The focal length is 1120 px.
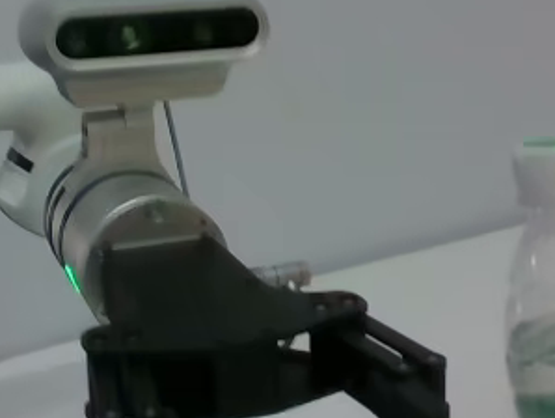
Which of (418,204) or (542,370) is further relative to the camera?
(418,204)

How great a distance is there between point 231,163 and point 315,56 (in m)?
0.107

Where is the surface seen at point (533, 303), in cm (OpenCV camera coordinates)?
(8.5, 3.1, 39.0)

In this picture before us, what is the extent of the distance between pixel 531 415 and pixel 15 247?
555 mm

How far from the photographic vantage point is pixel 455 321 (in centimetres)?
76.4

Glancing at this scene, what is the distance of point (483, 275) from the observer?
2.782 ft

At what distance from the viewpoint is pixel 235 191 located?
0.900 m

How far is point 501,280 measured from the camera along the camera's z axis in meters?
0.830

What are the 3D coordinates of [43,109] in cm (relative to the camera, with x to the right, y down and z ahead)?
(-12.1, -5.2, 57.6)

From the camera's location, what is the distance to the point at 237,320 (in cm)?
37.4

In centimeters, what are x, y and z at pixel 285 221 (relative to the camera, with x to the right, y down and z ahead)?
(0.7, 1.0, 91.6)

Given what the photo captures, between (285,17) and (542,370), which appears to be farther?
(285,17)

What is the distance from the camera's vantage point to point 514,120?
3.123 feet

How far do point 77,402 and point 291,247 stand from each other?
9.71 inches

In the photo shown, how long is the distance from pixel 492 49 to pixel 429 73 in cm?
5.7

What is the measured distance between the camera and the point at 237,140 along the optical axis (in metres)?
0.892

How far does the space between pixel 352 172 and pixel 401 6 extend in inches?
5.44

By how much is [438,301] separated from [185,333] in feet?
1.532

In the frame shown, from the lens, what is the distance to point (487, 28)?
929mm

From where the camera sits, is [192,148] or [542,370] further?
[192,148]

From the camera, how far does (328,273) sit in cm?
93.0
